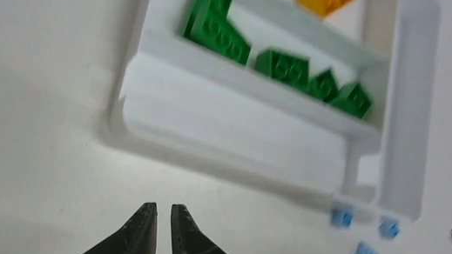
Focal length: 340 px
Which way along the left-right axis of the frame is the hand from the green lego at (352, 101)? Return JSON.

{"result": "left"}

Would the gripper's fingertips be short of the green lego at (352, 101) after a 90 mm push forward? Return JSON.

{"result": true}

